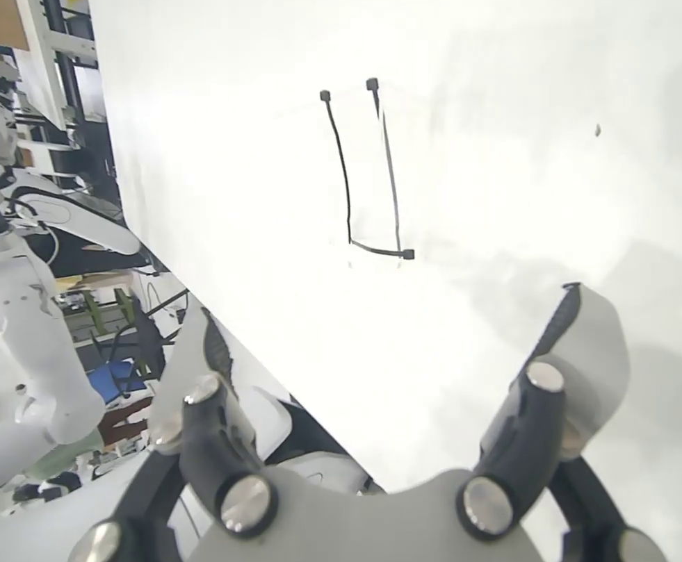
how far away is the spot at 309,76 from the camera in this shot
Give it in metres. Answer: Around 0.231 m
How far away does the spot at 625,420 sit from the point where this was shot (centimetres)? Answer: Around 12.7 cm
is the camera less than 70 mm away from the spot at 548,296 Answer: No
